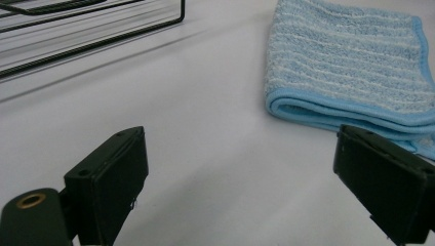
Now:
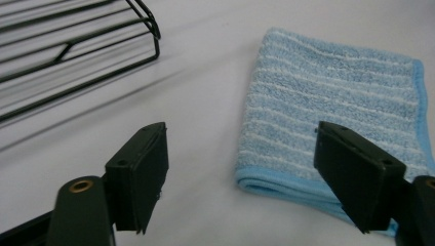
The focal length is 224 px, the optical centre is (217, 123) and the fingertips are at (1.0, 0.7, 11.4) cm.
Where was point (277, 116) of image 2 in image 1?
[298, 56]
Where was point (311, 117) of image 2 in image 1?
[327, 59]
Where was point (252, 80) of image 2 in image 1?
[271, 33]
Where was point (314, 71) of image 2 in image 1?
[325, 27]
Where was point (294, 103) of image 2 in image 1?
[311, 49]
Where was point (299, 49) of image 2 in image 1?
[310, 9]
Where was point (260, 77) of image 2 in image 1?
[278, 29]
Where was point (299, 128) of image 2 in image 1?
[318, 66]
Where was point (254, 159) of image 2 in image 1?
[284, 84]
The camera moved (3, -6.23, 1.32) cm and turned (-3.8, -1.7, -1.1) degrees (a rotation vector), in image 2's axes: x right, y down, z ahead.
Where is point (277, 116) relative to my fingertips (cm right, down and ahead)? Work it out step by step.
In image 1: (298, 56)
Lens distortion: small
With the camera's turn undone = (298, 56) rotated by (3.8, 1.7, 1.1) degrees = (309, 40)
Shift in y = 40 − 116 = -76 px
Pixels from centre = 40 − 123 = -83 px
Depth = (focal length × move down − pixels from centre × move ahead) / shift = (224 × (-6.23) − (-83) × 1.32) / (-76) = (-1395.52 − (-109.56)) / (-76) = -1285.96 / (-76) = 16.9 cm
Right of the camera = (x − centre x) × depth / focal length = (277 − 217) × 16.9 / 224 = 4.5 cm
Down from the camera = (y − centre y) × depth / focal length = (116 − 123) × 16.9 / 224 = -0.5 cm
From the fingertips = (right, down, depth) − fingertips = (4.5, -0.5, 16.9) − (1.0, 0.7, 11.4) = (3.5, -1.2, 5.5) cm
Is that point where the fingertips would close? no
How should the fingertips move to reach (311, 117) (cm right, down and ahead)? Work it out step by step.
In image 1: (327, 59)
Lens distortion: small
With the camera's turn undone = (327, 59) rotated by (3.8, 1.7, 1.1) degrees = (339, 44)
Shift in y = 44 − 117 = -73 px
Pixels from centre = 44 − 123 = -79 px
Depth = (focal length × move down − pixels from centre × move ahead) / shift = (224 × (-6.23) − (-79) × 1.32) / (-73) = (-1395.52 − (-104.28)) / (-73) = -1291.24 / (-73) = 17.7 cm
Right of the camera = (x − centre x) × depth / focal length = (311 − 217) × 17.7 / 224 = 7.4 cm
Down from the camera = (y − centre y) × depth / focal length = (117 − 123) × 17.7 / 224 = -0.5 cm
From the fingertips = (right, down, depth) − fingertips = (7.4, -0.5, 17.7) − (1.0, 0.7, 11.4) = (6.4, -1.2, 6.3) cm
Is that point where the fingertips would close? no
